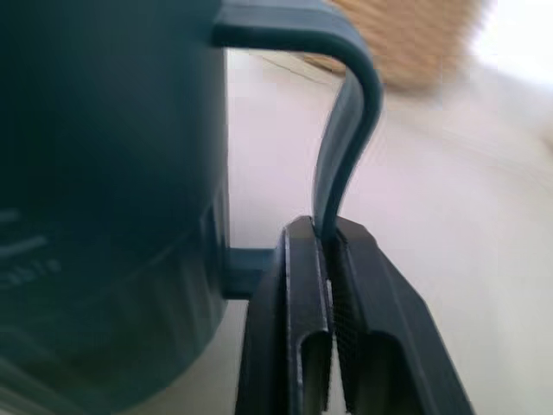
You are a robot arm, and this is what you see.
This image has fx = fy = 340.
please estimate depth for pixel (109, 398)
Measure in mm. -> 82
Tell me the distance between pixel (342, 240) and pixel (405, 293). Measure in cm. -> 1.7
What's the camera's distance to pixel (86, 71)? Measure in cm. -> 5.3
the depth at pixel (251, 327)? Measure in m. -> 0.060
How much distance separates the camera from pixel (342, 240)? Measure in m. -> 0.075
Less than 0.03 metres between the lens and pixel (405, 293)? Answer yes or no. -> no
